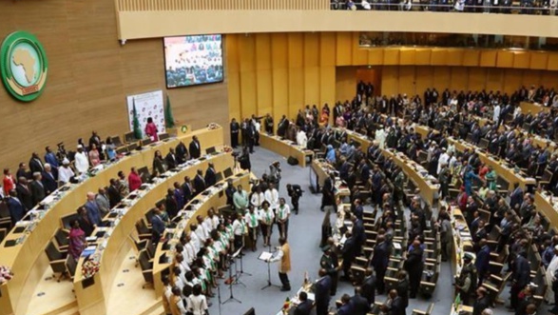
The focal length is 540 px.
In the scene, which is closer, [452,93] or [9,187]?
[9,187]

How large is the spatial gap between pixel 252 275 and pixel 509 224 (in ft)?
20.0

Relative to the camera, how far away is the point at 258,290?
1182 cm

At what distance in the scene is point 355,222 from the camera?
40.3 ft

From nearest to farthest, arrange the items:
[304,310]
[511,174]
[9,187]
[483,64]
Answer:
[304,310]
[9,187]
[511,174]
[483,64]

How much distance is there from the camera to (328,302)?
401 inches

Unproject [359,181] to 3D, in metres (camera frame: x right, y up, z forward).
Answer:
(2.58, -0.76, 17.25)

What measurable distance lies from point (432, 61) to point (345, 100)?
532cm

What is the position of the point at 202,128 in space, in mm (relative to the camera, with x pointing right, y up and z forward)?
(-3039, 1138, 21899)

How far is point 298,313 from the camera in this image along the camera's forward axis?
9.14 metres

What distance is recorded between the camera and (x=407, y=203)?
16.3m

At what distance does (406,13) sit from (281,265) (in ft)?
56.7

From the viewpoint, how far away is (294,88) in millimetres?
27736

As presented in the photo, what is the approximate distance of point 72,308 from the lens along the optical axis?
1013 centimetres

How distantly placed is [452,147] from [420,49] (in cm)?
1378

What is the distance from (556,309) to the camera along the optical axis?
991cm

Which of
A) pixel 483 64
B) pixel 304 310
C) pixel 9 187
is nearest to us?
pixel 304 310

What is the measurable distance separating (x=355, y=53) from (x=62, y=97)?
16917 mm

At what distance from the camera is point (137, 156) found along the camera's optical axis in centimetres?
1684

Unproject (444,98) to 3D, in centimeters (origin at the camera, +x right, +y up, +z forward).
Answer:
(878, 313, 2872)

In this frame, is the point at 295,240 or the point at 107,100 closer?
the point at 295,240

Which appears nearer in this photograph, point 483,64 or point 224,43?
point 224,43

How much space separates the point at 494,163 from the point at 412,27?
981cm
